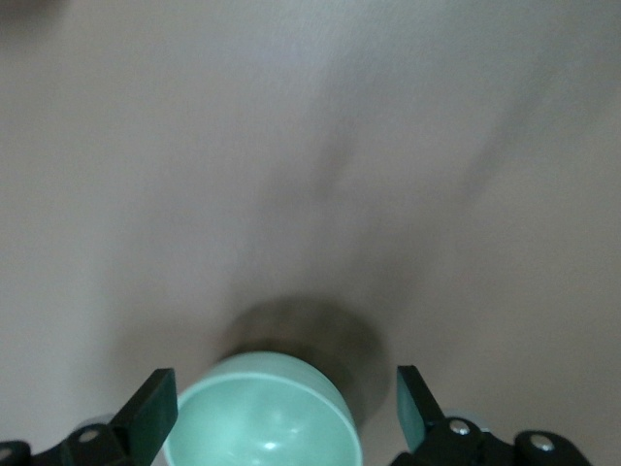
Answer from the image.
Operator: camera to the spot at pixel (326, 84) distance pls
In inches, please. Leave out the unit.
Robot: 8.8
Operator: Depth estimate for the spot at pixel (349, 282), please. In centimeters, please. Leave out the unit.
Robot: 26.3
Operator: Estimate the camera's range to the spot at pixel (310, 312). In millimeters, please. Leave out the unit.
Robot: 273
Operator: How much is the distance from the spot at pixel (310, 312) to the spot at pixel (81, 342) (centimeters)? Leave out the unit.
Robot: 18.8
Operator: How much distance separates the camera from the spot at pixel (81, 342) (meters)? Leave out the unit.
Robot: 0.298
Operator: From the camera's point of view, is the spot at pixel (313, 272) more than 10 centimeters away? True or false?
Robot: True.
